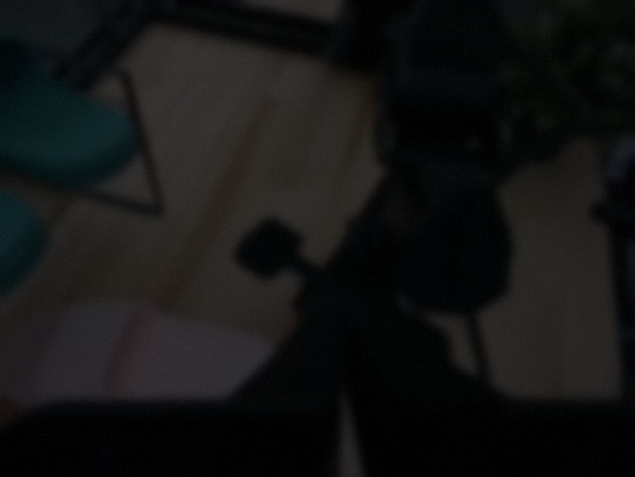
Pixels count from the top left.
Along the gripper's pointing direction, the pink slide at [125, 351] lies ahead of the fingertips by 10 in.
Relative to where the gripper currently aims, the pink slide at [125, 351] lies 7 in left and 7 in down.
